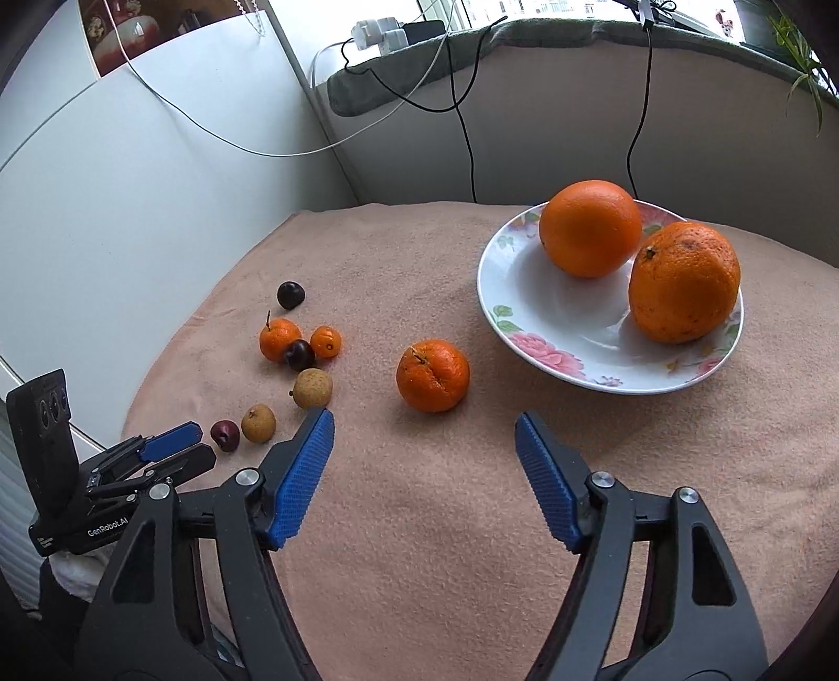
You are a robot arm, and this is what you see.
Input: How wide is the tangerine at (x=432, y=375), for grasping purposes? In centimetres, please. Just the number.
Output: 4.0
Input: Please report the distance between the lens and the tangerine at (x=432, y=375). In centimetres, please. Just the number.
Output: 16.8
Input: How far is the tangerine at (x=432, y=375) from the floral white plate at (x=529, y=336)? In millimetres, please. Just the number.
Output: 57
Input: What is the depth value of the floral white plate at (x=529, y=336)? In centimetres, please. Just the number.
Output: 17.0
